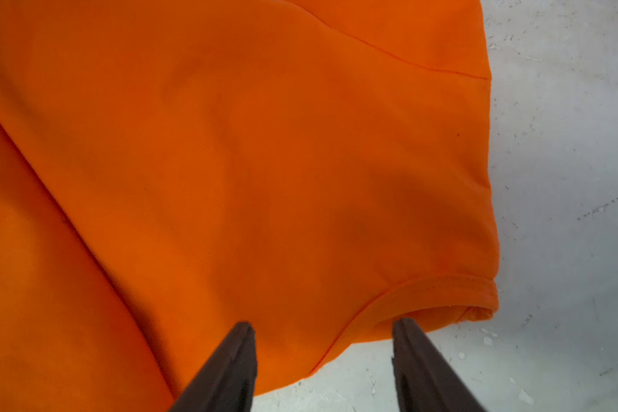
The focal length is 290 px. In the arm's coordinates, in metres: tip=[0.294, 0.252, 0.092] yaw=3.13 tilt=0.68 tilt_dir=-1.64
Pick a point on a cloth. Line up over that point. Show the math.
Cloth: at (249, 134)
Going straight down, the gripper lands at: (319, 300)
Error right in the image ≈ -0.039 m
Error up in the image ≈ 0.081 m
Image right, in the arm's axes = (cos(yaw), sin(yaw)) = (cos(3.13), sin(3.13)) = (-1.000, 0.012)
Image up, in the arm's axes = (-sin(yaw), cos(yaw)) = (-0.012, -1.000)
Move = error right × image right + error up × image up = -0.039 × (-1.000, 0.012) + 0.081 × (-0.012, -1.000) = (0.038, -0.081) m
New position = tip + move = (0.294, 0.252) + (0.038, -0.081) = (0.332, 0.171) m
Distance to move = √(0.038² + (-0.081)²) = 0.089 m
Lined up already (within 0.02 m)? 0.089 ≥ 0.02, so no
